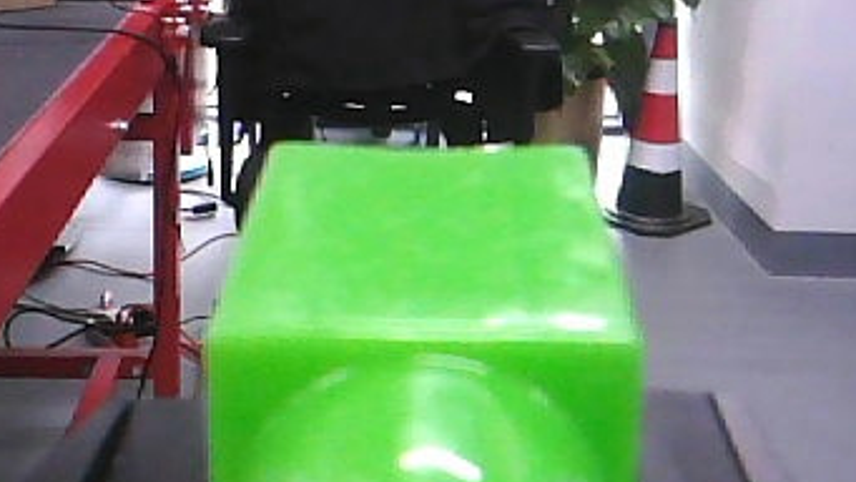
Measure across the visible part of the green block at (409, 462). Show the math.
Real span ≈ 3.1 cm
Endpoints: (208, 461), (638, 465)
Span in the image = √((638 − 208)² + (465 − 461)²) = 430 px
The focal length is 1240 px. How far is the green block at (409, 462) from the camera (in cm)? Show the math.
Distance = focal length × real span ÷ span in the image = 1240 × 3.1 ÷ 430 = 8.9 cm
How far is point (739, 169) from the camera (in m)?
3.065
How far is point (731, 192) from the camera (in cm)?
310.1
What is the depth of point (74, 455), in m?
0.102
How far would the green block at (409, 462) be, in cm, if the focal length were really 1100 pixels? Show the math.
Distance = focal length × real span ÷ span in the image = 1100 × 3.1 ÷ 430 = 7.9 cm
